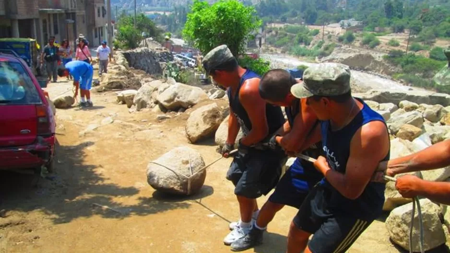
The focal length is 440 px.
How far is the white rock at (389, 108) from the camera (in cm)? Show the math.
Edge pixels: (379, 104), (397, 109)
Real span ≈ 36.1 cm
Span in the image = √((397 − 379)² + (109 − 104)²) = 19 px
Depth = focal length × real span / span in the image = 440 × 36.1 / 19 = 836.0 cm
